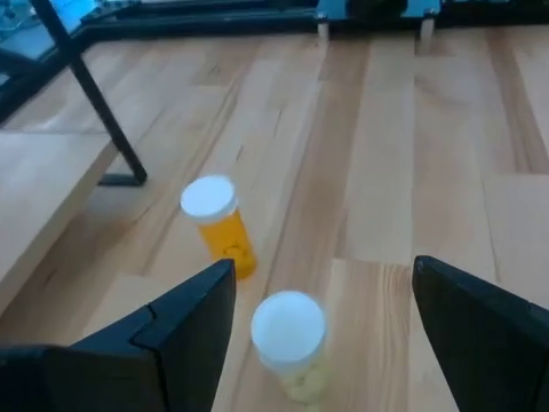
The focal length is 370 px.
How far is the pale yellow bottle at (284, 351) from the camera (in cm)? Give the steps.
Real size ~ 2.3 cm
Edge pixels: (256, 351), (324, 351)
Size in the image = 324 - 256 = 68 px
Distance from the camera = focal length * real size / size in the image = 370 * 2.3 / 68 = 12.5 cm
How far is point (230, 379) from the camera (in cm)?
18.1
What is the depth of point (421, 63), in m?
0.346
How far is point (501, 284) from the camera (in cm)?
19.4
